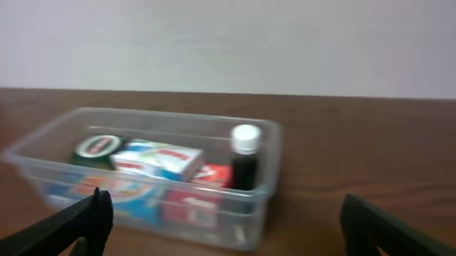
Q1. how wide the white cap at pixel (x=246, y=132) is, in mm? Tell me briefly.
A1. To fit around the white cap at pixel (x=246, y=132), the fingers should spread 28mm.

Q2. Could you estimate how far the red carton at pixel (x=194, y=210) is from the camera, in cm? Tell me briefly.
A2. The red carton at pixel (x=194, y=210) has a depth from the camera of 23.2cm.

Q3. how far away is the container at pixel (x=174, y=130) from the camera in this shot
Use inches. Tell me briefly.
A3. The estimated depth of the container at pixel (x=174, y=130) from the camera is 13.2in.

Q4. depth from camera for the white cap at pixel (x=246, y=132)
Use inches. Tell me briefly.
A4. The camera is separated from the white cap at pixel (x=246, y=132) by 9.6in.

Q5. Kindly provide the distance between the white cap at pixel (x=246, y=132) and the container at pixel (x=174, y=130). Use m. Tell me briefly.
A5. Between the white cap at pixel (x=246, y=132) and the container at pixel (x=174, y=130), the distance is 0.131m.

